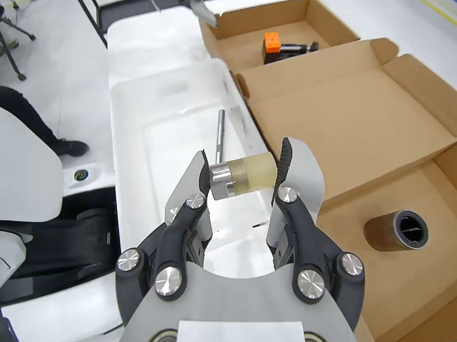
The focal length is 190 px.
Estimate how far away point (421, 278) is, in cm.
26.8
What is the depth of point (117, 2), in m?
1.206
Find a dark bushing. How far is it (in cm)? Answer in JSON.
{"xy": [398, 228], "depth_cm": 23.8}
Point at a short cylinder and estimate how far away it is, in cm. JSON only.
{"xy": [242, 180], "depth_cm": 12.0}
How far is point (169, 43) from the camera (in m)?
0.509
